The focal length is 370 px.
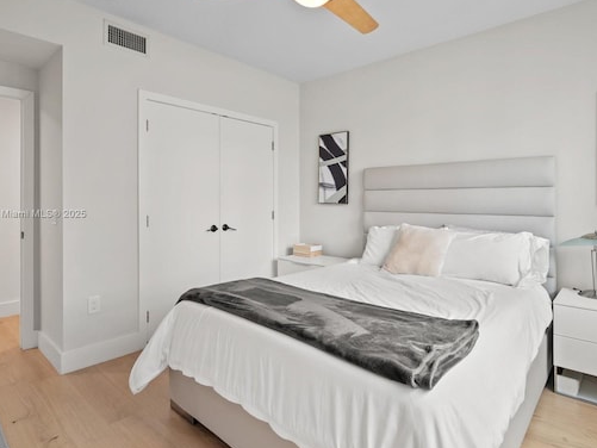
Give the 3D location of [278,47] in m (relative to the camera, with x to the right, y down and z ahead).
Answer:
(-0.18, -1.62, 3.33)

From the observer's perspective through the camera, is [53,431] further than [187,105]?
No

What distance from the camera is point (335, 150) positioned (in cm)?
398

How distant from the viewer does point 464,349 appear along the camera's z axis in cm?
134

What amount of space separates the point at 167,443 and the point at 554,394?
2331 millimetres

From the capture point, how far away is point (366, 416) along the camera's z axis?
116 centimetres

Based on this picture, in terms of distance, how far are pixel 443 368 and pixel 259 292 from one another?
1112 mm

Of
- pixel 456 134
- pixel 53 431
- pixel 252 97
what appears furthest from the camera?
pixel 252 97

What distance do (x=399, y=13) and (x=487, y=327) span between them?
2.31 m

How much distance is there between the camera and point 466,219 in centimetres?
298

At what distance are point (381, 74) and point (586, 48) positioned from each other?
1655mm

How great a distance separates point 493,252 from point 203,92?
281 cm

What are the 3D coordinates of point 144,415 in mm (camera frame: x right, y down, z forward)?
(-879, 1097, 2186)

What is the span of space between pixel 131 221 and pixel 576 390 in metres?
3.34

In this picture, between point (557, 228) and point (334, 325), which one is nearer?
point (334, 325)

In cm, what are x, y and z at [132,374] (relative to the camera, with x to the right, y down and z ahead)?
(-88, 80, 202)

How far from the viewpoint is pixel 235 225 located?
12.4 feet

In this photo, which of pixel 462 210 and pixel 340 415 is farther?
pixel 462 210

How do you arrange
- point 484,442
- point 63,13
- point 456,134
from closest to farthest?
point 484,442 → point 63,13 → point 456,134

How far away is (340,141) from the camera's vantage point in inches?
154

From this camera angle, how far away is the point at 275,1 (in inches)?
102

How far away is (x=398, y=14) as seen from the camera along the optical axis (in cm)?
271

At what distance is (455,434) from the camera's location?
1.05 m
